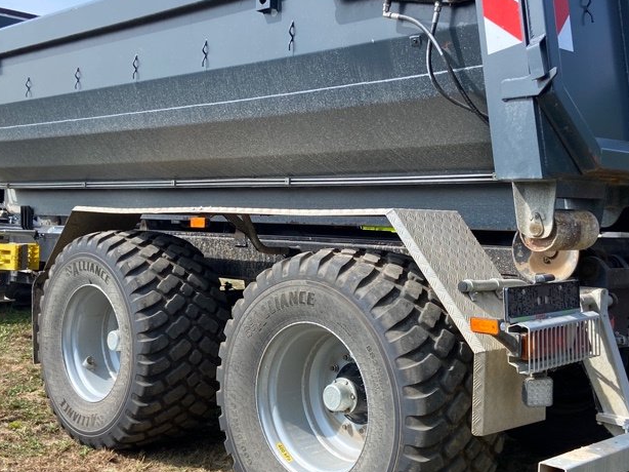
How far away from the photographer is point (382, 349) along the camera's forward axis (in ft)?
9.67

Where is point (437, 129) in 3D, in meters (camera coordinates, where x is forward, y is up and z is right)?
(3.30, 0.41, 0.48)

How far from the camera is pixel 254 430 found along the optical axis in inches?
136

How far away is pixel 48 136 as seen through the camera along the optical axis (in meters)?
5.13

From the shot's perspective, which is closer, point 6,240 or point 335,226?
point 335,226

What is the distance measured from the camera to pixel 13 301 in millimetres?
7712

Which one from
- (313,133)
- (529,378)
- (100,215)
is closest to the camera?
(529,378)

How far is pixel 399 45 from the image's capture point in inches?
128

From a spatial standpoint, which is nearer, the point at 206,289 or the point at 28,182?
the point at 206,289

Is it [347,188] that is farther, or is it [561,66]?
[347,188]

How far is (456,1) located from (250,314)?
1.46 metres

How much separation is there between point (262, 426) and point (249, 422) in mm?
64

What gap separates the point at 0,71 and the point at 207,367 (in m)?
2.60

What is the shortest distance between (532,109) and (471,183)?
55 cm

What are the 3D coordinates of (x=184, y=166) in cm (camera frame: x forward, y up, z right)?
(442, 36, -68)

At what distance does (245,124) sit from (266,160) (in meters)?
0.20

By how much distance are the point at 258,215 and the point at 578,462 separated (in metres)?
1.91

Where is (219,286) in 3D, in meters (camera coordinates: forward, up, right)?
(4.37, -0.26, -0.49)

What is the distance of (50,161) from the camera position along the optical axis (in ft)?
17.4

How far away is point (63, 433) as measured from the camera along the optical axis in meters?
4.67

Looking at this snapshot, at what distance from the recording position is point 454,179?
338 cm

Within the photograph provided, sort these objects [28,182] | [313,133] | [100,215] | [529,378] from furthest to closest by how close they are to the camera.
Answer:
[28,182] > [100,215] > [313,133] > [529,378]

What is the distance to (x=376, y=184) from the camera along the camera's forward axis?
3.65 metres
